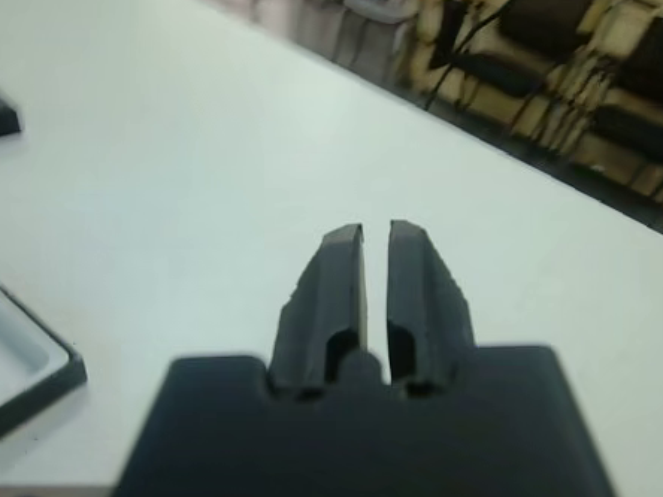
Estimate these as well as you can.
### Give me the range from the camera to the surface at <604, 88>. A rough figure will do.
214 centimeters

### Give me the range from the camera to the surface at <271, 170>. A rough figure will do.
44 centimeters

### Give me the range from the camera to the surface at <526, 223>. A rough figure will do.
46 centimeters

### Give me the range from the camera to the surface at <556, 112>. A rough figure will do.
233 centimeters

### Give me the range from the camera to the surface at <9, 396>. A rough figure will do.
21 centimeters

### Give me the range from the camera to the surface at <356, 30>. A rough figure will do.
319 centimeters

